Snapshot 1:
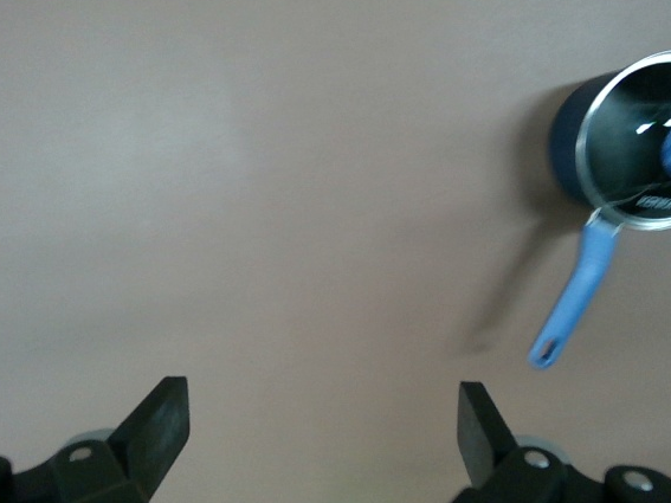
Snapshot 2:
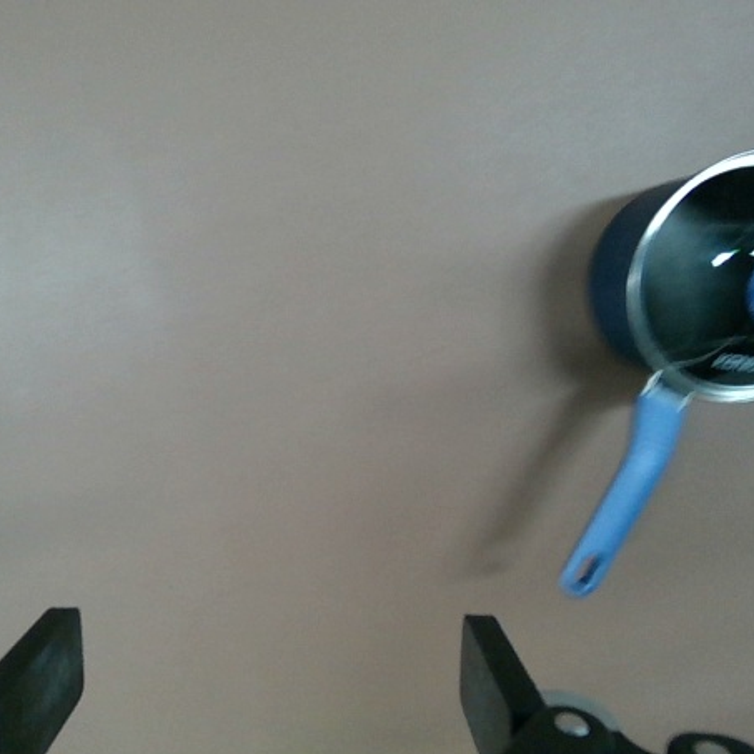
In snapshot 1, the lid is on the right.
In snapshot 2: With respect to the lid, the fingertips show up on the left side of the frame.
